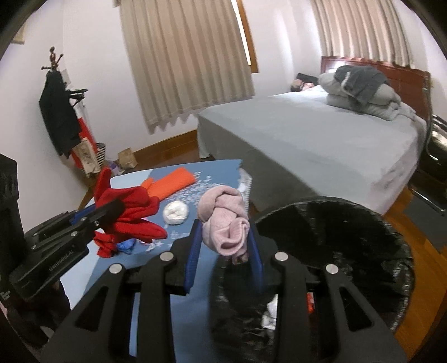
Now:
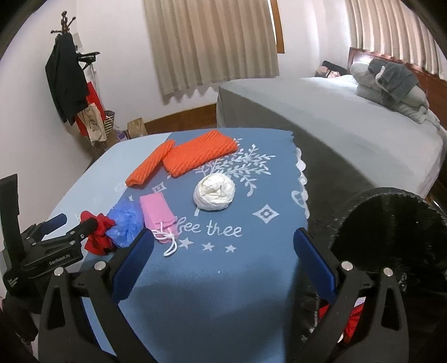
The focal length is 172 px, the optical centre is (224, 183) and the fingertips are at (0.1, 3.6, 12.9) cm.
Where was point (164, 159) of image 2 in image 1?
[147, 191]
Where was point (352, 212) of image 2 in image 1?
[264, 219]
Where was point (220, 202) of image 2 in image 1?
[177, 219]
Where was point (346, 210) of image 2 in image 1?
[260, 218]
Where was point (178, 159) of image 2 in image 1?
[155, 192]
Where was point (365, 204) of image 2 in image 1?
[279, 212]
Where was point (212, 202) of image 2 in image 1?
[173, 219]
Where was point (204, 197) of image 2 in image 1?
[168, 216]
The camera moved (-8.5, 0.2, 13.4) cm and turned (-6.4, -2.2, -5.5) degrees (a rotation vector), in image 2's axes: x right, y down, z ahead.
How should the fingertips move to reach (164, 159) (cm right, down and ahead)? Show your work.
Same point in image 1: (147, 191)
Lens distortion: too large to triangulate
Estimated depth ≈ 33.4 cm
Right of the camera ≈ -12.3 cm
Down from the camera ≈ -4.9 cm
Offset = (right, down, depth) - fingertips = (-12.3, -4.9, 33.4) - (0.1, 3.6, 12.9) = (-12.4, -8.5, 20.5) cm
If I closed now, would that point be between the fingertips? no
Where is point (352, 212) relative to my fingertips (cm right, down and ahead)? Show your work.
Same point in image 1: (264, 219)
Lens distortion: too large to triangulate
Estimated depth ≈ 17.0 cm
Right of the camera ≈ 16.3 cm
Down from the camera ≈ 3.7 cm
Offset = (right, down, depth) - fingertips = (16.3, 3.7, 17.0) - (0.1, 3.6, 12.9) = (16.2, 0.1, 4.1) cm
If I closed now, would that point be between the fingertips? no
